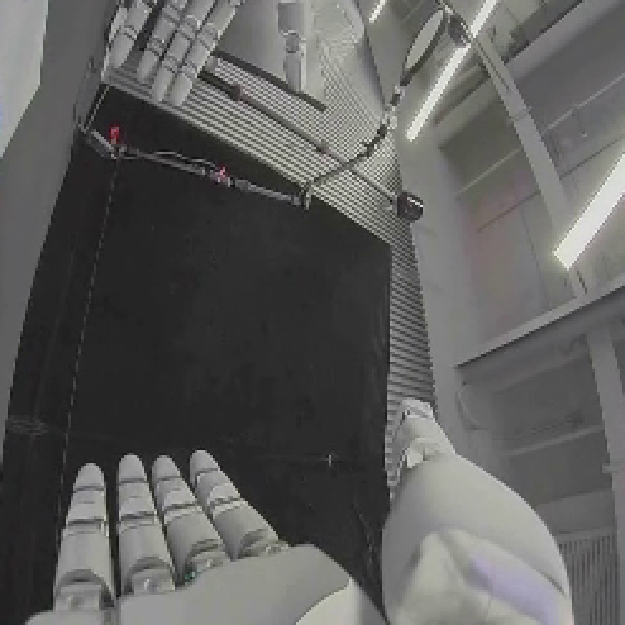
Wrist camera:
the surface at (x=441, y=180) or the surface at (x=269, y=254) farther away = surface at (x=441, y=180)
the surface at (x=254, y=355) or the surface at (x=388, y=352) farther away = surface at (x=388, y=352)
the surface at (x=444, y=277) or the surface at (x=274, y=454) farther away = surface at (x=444, y=277)
